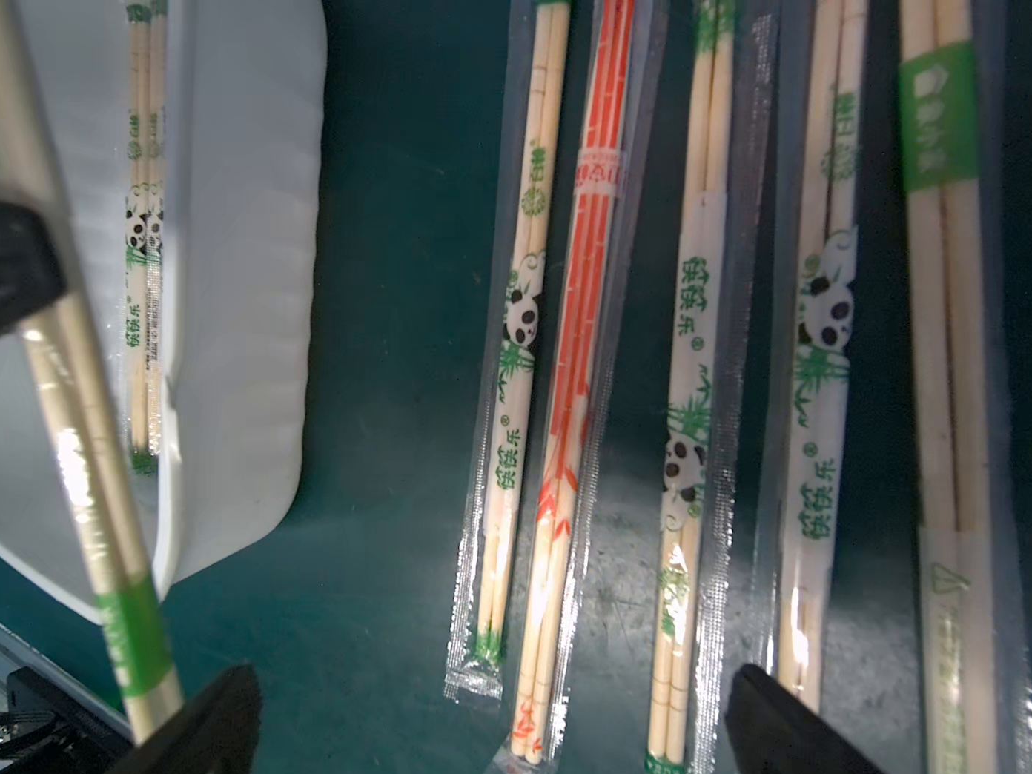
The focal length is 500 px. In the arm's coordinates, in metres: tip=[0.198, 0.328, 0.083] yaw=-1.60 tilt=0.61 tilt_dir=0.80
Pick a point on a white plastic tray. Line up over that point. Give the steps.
White plastic tray: at (243, 50)
Spot straight below the gripper: (588, 583)
Error right in the picture ~ -0.091 m
Error up in the picture ~ 0.149 m
Picture right, in the arm's axes = (cos(yaw), sin(yaw)) = (cos(-1.60), sin(-1.60)) = (-0.029, -1.000)
Picture up, in the arm's axes = (-sin(yaw), cos(yaw)) = (1.000, -0.029)
Move = error right * picture right + error up * picture up = -0.091 * (-0.029, -1.000) + 0.149 * (1.000, -0.029) = (0.152, 0.087) m
New position = tip + move = (0.198, 0.328) + (0.152, 0.087) = (0.350, 0.415) m
Length of the move = sqrt(0.152**2 + 0.087**2) = 0.175 m
Lined up before the move (within 0.02 m)? 0.175 >= 0.02, so no
